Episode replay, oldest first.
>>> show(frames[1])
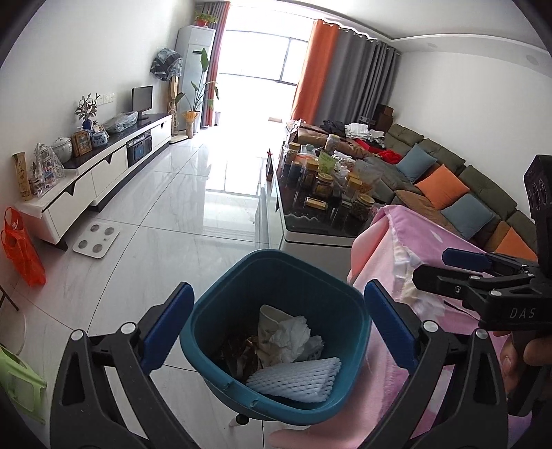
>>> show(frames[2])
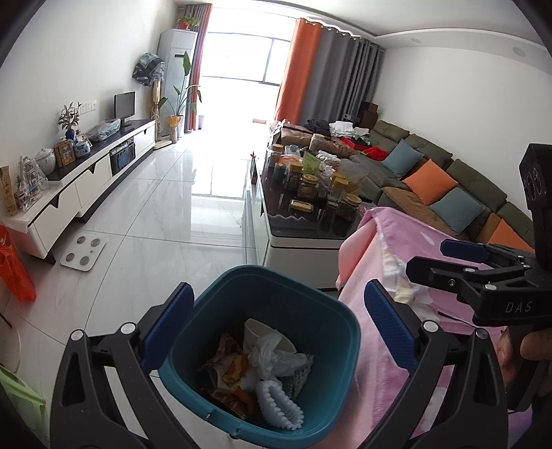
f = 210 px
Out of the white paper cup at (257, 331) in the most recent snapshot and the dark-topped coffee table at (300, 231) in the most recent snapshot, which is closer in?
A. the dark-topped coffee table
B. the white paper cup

B.

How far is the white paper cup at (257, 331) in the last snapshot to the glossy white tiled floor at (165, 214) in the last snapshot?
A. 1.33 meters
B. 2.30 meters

A.

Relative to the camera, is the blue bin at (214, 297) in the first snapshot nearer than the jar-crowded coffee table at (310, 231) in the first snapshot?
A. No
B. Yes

B.

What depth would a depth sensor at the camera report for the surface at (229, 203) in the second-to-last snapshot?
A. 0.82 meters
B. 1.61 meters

B.

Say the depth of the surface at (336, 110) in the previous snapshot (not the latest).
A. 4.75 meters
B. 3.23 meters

B.

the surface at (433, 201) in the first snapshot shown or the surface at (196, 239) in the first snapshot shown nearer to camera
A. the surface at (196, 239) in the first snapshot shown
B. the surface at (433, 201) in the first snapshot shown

A.

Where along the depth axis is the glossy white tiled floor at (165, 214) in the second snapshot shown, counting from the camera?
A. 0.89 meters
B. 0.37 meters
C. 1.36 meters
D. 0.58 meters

C.

